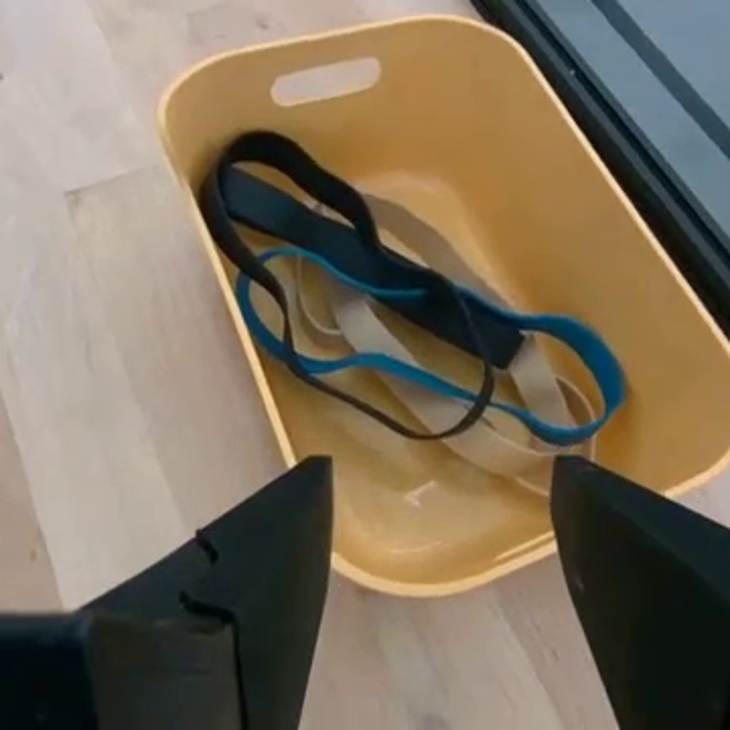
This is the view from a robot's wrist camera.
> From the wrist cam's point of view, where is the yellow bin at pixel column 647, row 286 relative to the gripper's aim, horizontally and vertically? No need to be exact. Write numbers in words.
right eighty-three millimetres, up three millimetres
